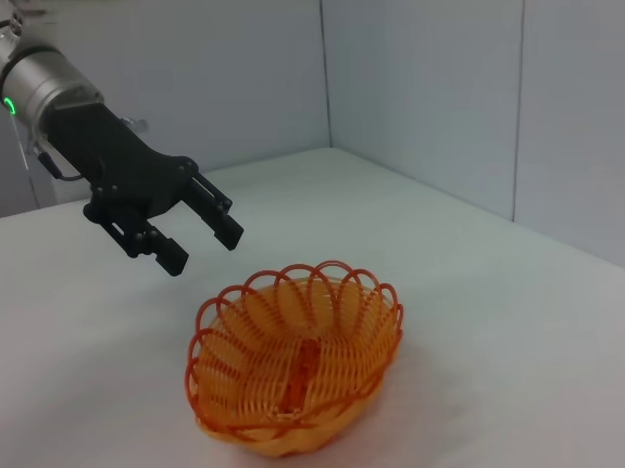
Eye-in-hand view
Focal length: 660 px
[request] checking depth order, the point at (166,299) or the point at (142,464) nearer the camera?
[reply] The point at (142,464)
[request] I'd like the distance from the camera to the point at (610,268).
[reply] Approximately 55.8 cm
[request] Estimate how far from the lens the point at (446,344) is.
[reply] Approximately 47.5 cm
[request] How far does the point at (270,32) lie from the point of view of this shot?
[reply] Approximately 90.8 cm
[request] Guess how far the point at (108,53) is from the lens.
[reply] Approximately 83.1 cm
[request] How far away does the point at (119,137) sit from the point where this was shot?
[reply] Approximately 44.0 cm
